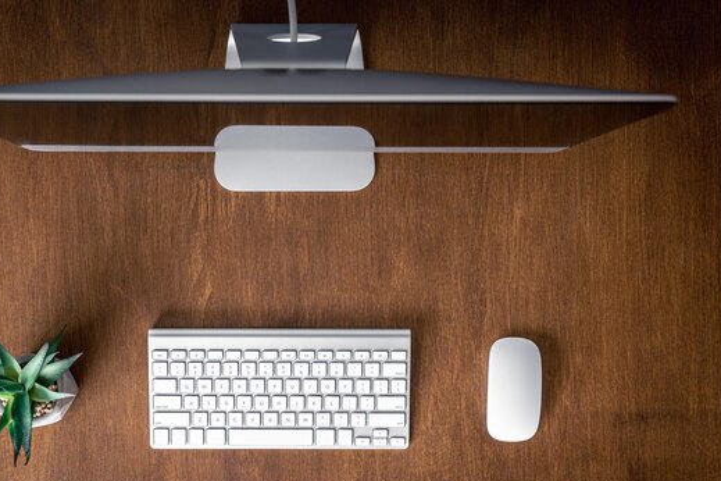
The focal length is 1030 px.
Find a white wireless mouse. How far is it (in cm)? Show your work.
Pixel: (514, 389)
Opposite edges: (511, 441), (516, 337)
Apparent span = sqrt((516 - 511)^2 + (441 - 337)^2) = 104 px
True span: about 11.3 cm
Distance = focal length * true span / apparent span = 1030 * 11.3 / 104 = 111.9 cm
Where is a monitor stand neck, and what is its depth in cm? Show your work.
Pixel: (297, 52)
Opposite edges: (227, 46), (360, 47)
Apparent span = sqrt((360 - 227)^2 + (47 - 46)^2) = 133 px
True span: about 12.9 cm
Distance = focal length * true span / apparent span = 1030 * 12.9 / 133 = 99.9 cm
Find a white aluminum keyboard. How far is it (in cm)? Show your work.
Pixel: (278, 388)
Opposite edges: (150, 388), (409, 388)
Apparent span = 409 - 150 = 259 px
True span: about 28.2 cm
Distance = focal length * true span / apparent span = 1030 * 28.2 / 259 = 112.1 cm
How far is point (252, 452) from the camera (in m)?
1.14
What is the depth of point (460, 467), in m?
1.14
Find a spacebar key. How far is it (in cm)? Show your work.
Pixel: (271, 437)
Opposite edges: (229, 437), (313, 437)
Apparent span = 313 - 229 = 84 px
True span: about 9.1 cm
Distance = focal length * true span / apparent span = 1030 * 9.1 / 84 = 111.6 cm
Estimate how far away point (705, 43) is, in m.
1.10
